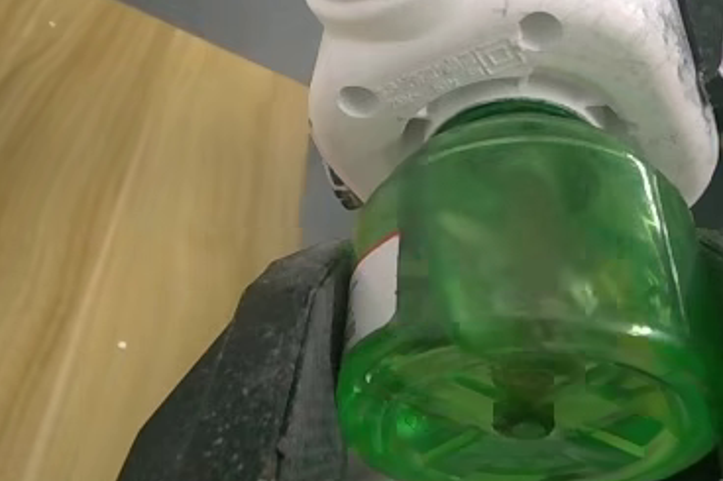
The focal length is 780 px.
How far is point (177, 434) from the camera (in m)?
0.063
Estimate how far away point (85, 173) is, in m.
0.424
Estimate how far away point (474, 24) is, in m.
0.093
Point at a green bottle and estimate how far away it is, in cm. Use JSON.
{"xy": [531, 358], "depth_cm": 7.6}
